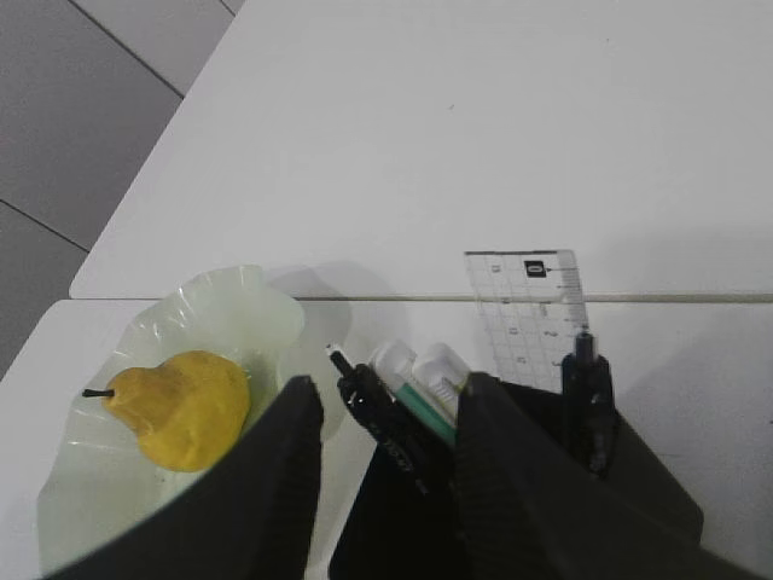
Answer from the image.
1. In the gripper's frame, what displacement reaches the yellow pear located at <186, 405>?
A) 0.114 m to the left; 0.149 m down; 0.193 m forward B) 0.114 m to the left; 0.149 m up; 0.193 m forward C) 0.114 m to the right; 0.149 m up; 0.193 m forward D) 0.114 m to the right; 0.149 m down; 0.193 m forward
A
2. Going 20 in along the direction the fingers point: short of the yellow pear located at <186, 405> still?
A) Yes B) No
B
